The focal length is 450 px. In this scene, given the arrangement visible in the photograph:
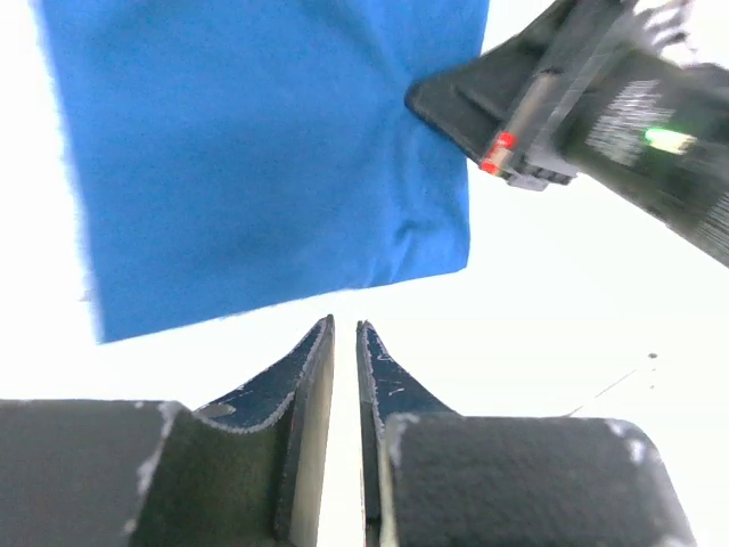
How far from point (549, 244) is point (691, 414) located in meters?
0.42

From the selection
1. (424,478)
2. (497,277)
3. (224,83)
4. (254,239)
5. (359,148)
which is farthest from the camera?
(497,277)

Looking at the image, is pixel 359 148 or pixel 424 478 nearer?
pixel 424 478

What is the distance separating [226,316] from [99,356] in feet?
0.22

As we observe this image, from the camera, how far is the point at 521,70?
221 mm

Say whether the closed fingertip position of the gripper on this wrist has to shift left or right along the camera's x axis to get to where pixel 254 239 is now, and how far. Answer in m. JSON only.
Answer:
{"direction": "left", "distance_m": 0.056}

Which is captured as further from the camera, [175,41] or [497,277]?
[497,277]

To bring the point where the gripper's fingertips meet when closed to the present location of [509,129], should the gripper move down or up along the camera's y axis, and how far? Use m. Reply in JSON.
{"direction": "up", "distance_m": 0.086}

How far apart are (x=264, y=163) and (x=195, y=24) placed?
7.3cm

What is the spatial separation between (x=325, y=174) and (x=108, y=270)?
0.13 meters

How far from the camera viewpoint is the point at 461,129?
24.4cm

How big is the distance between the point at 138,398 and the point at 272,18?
0.22m

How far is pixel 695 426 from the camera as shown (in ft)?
2.08

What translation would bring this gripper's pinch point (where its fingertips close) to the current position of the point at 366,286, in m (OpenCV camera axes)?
(0.008, -0.011, 0.158)

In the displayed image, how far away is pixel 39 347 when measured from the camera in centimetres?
21.6

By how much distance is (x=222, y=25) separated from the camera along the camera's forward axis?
220mm

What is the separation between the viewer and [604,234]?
0.48m

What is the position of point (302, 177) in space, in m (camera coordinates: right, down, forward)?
(-0.035, -0.058, 0.262)

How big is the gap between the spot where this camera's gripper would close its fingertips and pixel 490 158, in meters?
0.12

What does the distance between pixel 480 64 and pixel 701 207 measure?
5.11 inches

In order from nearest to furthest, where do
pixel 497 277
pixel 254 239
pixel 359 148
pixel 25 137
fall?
pixel 25 137 < pixel 254 239 < pixel 359 148 < pixel 497 277

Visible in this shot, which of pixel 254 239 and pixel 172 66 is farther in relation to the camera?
pixel 254 239

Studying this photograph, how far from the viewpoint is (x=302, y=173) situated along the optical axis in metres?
0.26

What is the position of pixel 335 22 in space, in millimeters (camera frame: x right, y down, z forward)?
(-15, -142, 247)

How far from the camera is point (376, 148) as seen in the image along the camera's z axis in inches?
11.20

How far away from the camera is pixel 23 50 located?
0.19m

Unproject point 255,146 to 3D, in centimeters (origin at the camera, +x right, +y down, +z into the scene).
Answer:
(-5.8, -7.1, 24.2)
